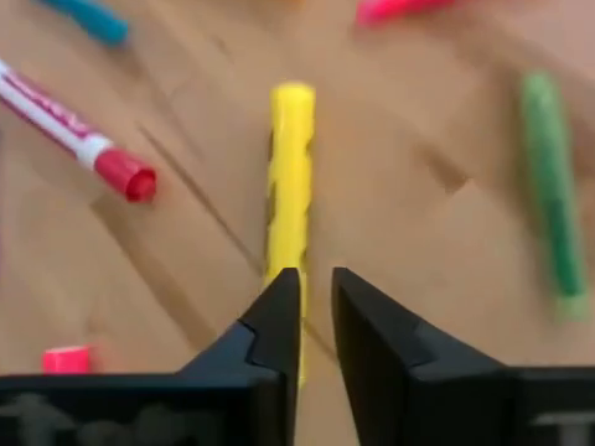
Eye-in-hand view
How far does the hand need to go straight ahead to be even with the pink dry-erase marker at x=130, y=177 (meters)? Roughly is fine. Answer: 0.08 m
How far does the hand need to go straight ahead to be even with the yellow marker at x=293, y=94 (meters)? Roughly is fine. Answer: 0.07 m
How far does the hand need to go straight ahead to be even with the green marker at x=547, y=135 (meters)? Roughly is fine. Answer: 0.06 m
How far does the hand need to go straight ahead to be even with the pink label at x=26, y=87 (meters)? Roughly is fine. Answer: 0.11 m
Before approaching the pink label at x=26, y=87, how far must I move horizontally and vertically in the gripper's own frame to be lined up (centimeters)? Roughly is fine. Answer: Left: 14 cm, up: 5 cm
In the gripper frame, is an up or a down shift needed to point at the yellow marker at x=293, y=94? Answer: Up
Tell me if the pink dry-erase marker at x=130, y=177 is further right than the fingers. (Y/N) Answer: N
